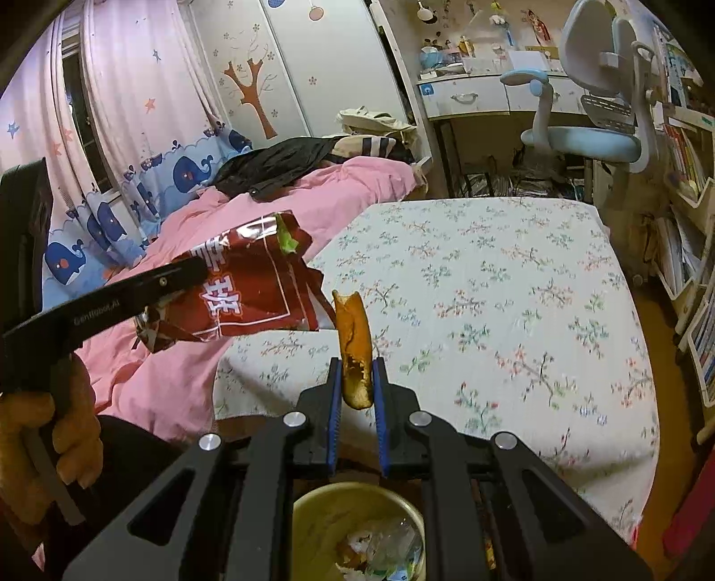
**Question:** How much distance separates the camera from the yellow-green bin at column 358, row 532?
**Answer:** Close to 40.2 centimeters.

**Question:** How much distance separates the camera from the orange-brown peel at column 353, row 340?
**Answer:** Close to 12.3 centimeters.

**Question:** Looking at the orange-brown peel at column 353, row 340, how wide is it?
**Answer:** It's about 1.4 centimeters across.

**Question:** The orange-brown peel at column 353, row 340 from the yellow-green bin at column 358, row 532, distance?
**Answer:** About 52.5 centimeters.

